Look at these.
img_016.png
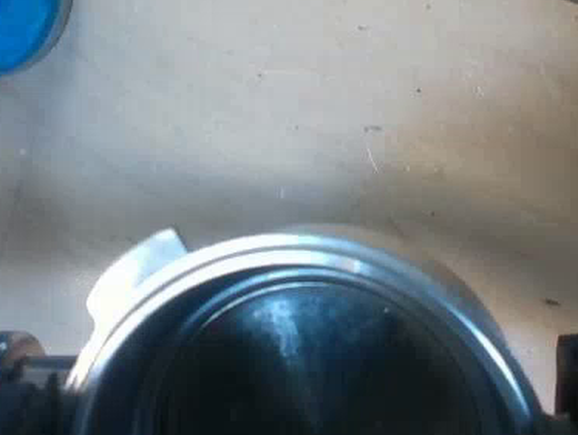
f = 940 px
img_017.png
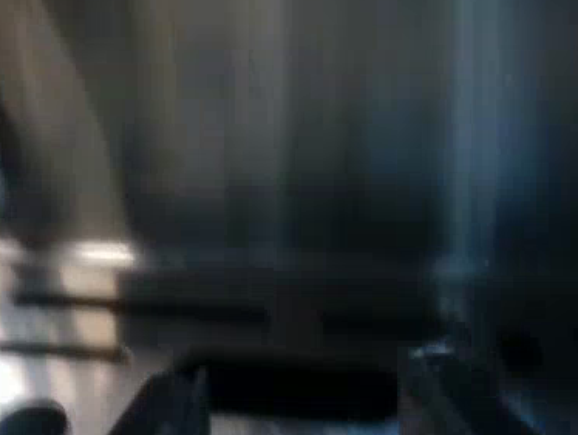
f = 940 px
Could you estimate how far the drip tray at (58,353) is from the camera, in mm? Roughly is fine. 227
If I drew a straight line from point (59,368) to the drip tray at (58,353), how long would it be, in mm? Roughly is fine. 5
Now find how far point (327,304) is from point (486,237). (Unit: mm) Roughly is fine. 43
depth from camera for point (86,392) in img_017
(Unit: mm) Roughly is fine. 218
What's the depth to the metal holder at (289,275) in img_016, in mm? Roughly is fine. 114
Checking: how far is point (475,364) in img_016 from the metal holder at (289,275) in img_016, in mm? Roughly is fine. 24
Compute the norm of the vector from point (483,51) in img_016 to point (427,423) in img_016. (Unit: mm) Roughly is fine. 136
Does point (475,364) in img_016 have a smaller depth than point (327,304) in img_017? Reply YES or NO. YES
